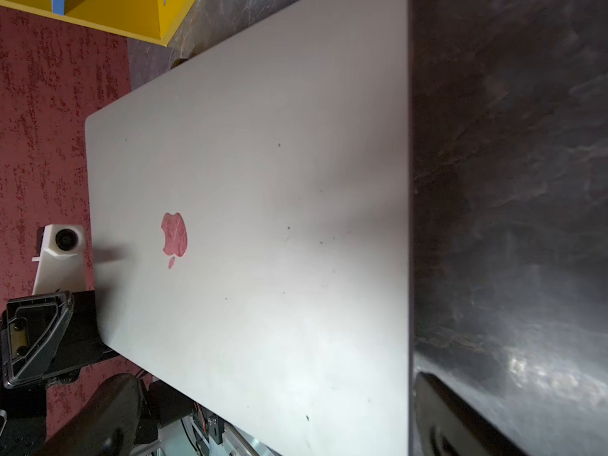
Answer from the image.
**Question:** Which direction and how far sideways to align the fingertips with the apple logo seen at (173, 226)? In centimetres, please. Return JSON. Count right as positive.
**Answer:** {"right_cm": -7.2}

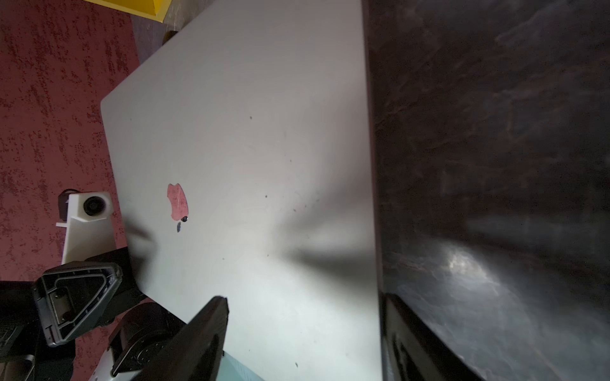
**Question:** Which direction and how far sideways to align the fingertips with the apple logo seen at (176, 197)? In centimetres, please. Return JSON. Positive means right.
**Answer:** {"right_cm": -10.3}

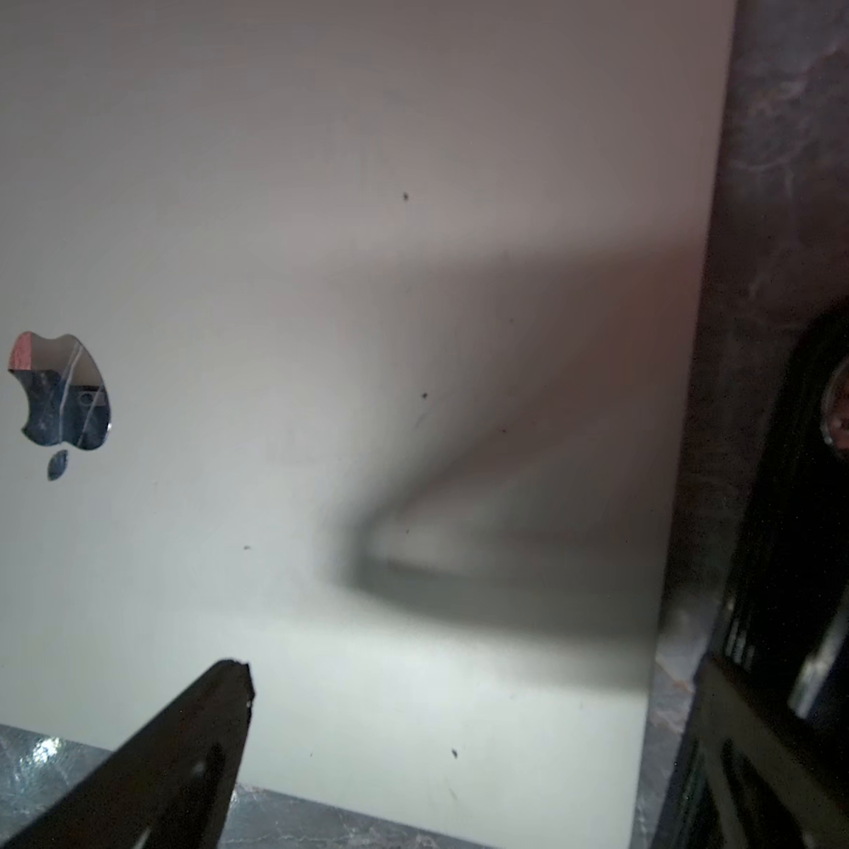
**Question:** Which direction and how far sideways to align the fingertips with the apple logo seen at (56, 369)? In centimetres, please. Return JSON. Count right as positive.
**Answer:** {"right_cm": -11.3}

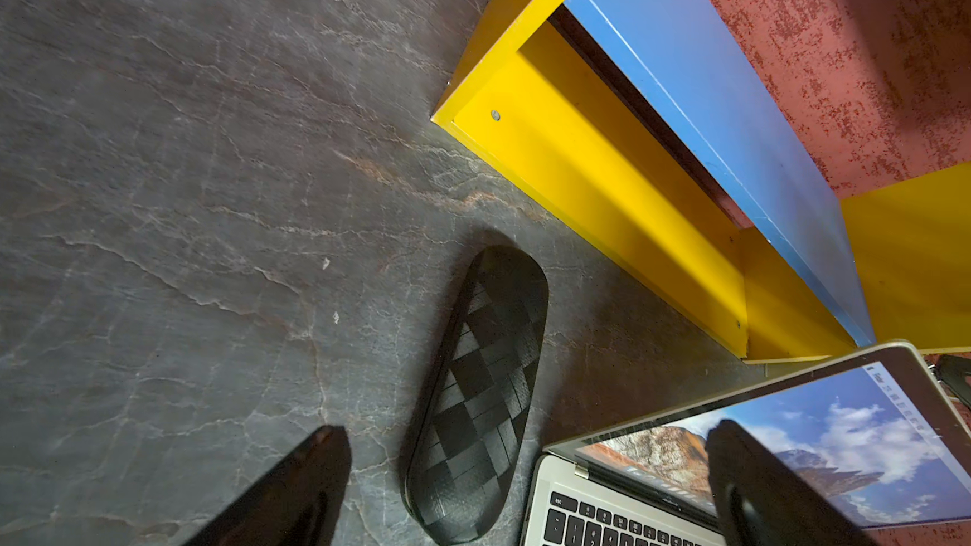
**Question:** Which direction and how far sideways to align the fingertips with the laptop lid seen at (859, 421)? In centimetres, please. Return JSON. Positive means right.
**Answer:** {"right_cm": 17.3}

